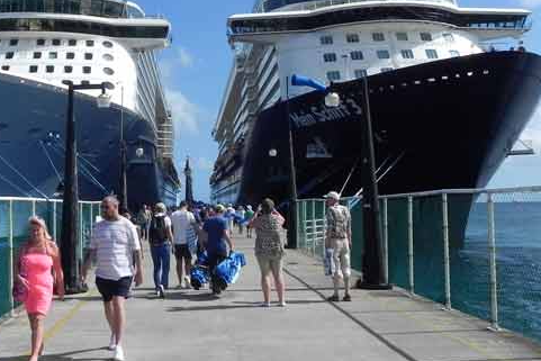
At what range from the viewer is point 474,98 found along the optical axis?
2497 centimetres

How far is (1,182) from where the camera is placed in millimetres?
24927

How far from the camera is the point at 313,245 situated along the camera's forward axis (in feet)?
64.5

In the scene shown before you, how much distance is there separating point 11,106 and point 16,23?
8485 millimetres

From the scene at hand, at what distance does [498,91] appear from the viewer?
2497 centimetres

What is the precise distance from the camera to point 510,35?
3549 cm

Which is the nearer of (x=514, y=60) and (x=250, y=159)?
(x=514, y=60)

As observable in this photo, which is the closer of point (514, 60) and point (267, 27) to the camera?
point (514, 60)

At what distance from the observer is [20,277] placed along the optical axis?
572 centimetres

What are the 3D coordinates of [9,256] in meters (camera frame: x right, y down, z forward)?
(-3.65, 1.08, 8.71)

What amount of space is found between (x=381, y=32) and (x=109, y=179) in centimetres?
1501

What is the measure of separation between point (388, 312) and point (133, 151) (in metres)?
24.7

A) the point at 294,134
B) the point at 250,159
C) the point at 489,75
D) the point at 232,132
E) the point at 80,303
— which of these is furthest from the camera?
the point at 232,132

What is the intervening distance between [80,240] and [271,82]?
75.5 feet

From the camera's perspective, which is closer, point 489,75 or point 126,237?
point 126,237

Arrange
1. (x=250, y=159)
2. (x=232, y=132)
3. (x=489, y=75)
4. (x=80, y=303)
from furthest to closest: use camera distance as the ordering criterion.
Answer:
(x=232, y=132)
(x=250, y=159)
(x=489, y=75)
(x=80, y=303)

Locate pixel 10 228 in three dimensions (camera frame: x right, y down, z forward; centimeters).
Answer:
(-355, 66, 849)

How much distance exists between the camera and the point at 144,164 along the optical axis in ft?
113

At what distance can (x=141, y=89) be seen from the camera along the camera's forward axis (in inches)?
1664

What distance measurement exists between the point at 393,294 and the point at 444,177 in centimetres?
1729

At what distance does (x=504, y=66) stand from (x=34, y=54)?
20834 mm

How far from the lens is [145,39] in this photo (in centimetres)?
3412

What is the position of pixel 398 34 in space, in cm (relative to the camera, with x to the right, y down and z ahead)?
(620, -715, 3219)
